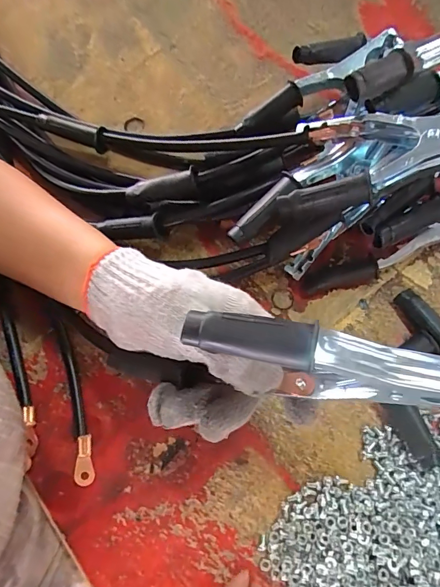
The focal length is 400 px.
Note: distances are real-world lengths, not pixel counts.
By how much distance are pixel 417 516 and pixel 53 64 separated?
0.54 m

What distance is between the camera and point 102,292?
0.25 meters

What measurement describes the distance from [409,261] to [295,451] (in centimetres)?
19.0

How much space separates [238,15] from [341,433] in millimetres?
440

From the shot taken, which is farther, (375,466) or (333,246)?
(333,246)

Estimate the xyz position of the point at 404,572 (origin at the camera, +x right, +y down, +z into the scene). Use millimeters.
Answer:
(128, 194, 253)

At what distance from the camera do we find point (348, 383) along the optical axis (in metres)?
0.21

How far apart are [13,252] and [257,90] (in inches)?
11.05

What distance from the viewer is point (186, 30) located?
45.1 centimetres

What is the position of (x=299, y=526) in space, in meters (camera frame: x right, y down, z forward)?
(0.060, 0.176, 0.286)

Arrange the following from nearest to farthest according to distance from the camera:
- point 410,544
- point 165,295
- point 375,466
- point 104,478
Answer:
point 165,295
point 410,544
point 375,466
point 104,478

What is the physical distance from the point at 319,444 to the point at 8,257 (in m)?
0.27

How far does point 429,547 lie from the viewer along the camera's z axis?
0.841 ft

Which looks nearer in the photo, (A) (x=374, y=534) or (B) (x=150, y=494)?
(A) (x=374, y=534)

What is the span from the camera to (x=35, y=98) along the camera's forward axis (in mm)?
430

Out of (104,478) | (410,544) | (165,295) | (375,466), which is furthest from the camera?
(104,478)

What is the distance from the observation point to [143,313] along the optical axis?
0.748 feet

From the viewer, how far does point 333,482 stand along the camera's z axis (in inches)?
11.54

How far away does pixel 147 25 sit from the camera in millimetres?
464

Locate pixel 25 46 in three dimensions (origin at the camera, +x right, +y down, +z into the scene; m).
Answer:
(-0.202, -0.260, 0.473)

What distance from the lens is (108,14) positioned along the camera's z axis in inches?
18.66

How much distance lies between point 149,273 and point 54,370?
0.552 ft

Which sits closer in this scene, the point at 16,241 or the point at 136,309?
the point at 136,309
